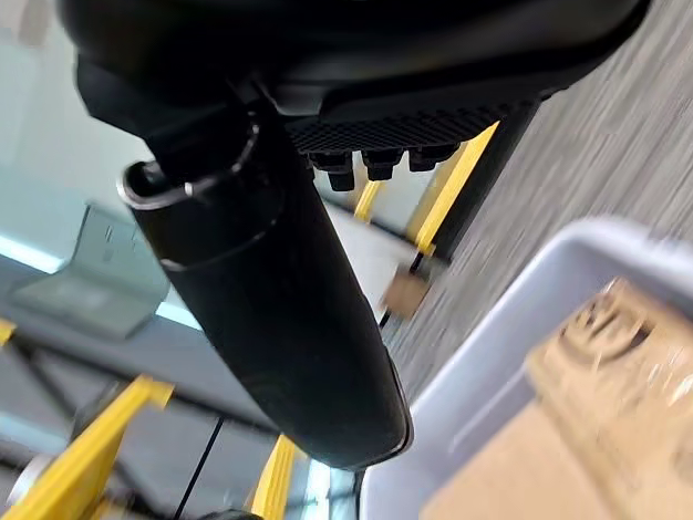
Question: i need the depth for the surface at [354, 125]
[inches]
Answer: 2.4 inches

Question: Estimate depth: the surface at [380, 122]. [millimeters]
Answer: 61 millimeters

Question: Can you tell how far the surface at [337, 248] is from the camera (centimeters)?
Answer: 6.4 centimeters

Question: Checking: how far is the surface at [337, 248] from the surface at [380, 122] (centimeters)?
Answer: 2.4 centimeters

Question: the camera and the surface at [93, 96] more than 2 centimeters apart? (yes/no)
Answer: yes

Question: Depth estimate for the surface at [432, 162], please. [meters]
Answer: 0.104 meters

